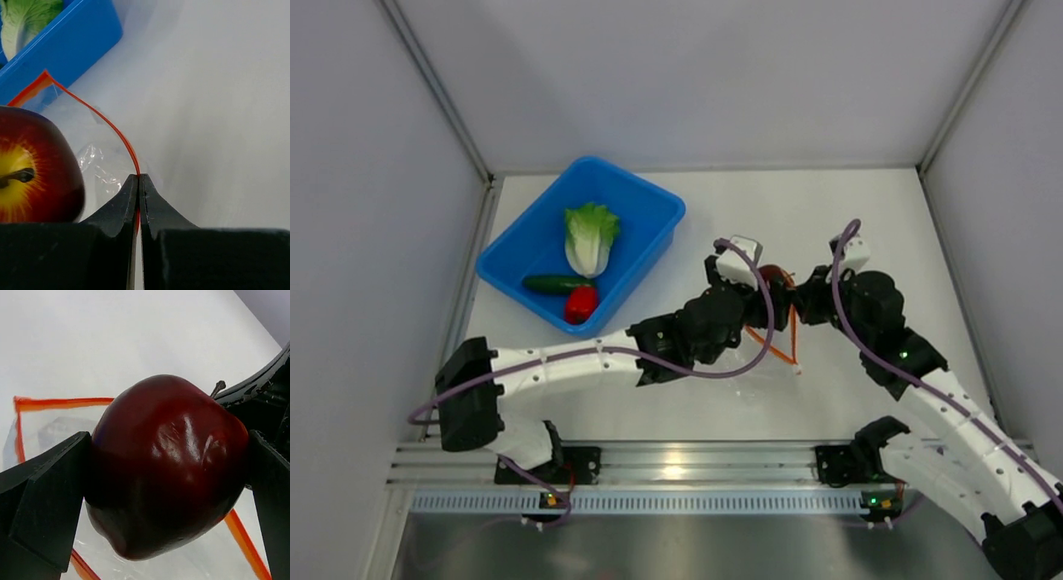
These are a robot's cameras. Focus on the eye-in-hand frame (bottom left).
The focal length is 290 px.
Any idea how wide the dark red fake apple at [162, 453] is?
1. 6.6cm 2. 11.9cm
1
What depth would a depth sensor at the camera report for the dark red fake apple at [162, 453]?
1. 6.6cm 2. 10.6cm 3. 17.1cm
2
